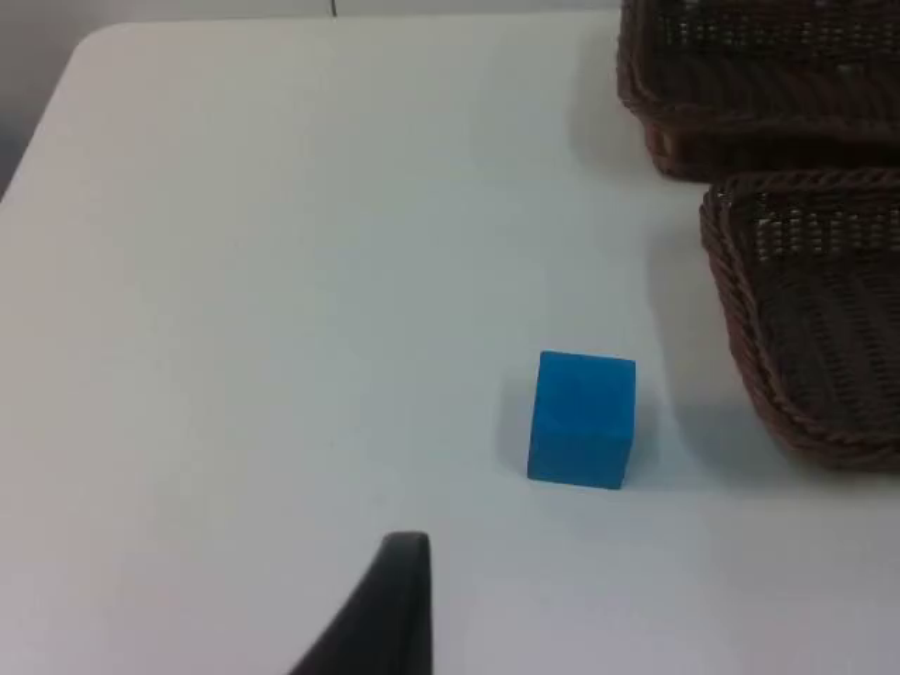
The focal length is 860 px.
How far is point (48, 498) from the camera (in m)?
0.451
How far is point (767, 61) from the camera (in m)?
0.659
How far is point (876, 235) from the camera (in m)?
0.517
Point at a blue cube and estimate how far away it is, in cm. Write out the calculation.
Location: (581, 421)
Opposite edges: (577, 485), (591, 354)
Span in the image = √((591 - 577)² + (485 - 354)²) = 132 px
True span ≈ 6.8 cm
Depth = focal length × true span / span in the image = 860 × 6.8 / 132 = 44.3 cm
